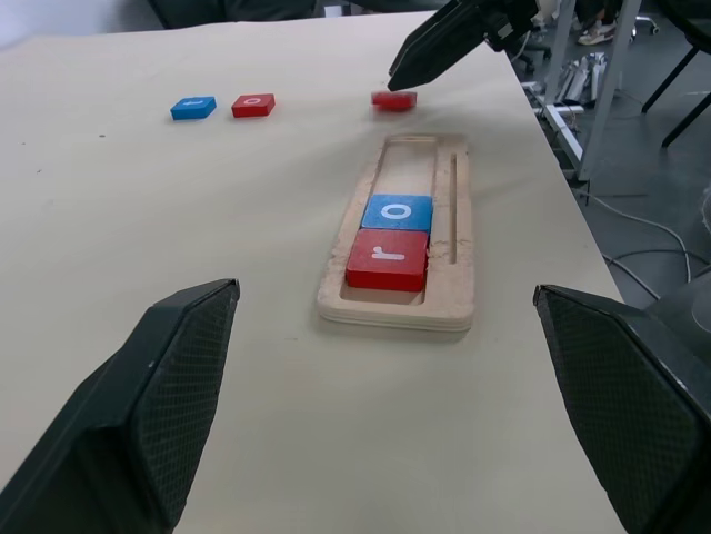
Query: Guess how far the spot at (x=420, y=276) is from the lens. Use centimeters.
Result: 17.2
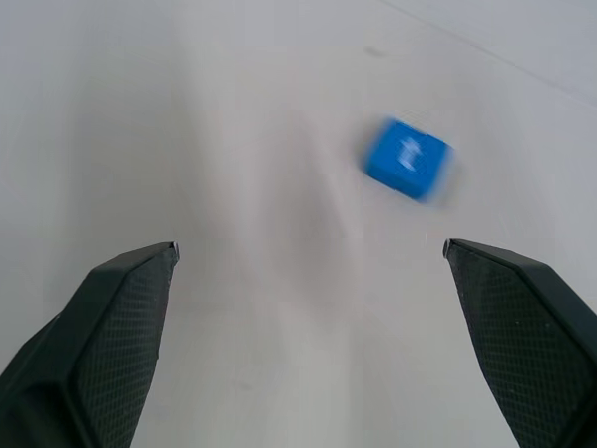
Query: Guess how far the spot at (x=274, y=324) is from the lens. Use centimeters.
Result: 15.1
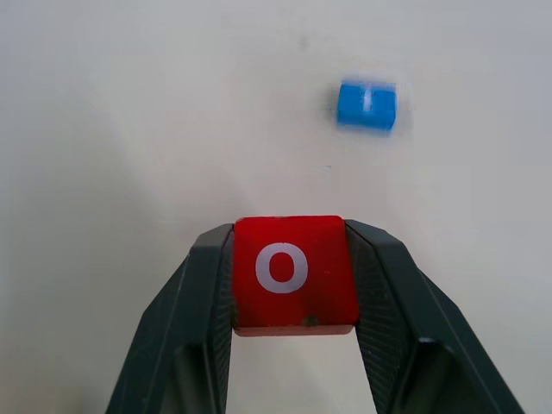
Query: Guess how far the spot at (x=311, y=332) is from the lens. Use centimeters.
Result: 8.7
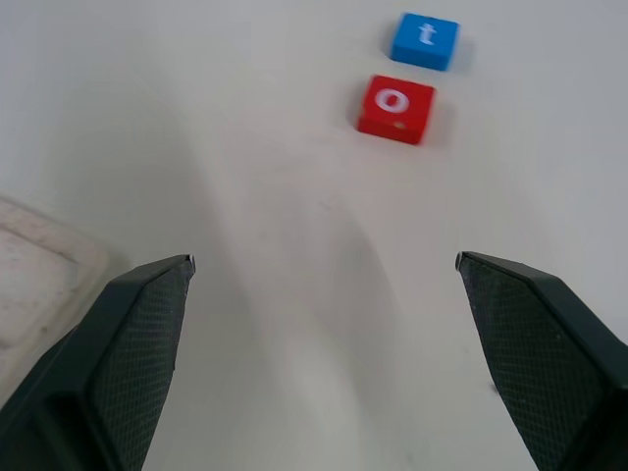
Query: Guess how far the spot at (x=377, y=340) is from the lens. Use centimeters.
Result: 13.6
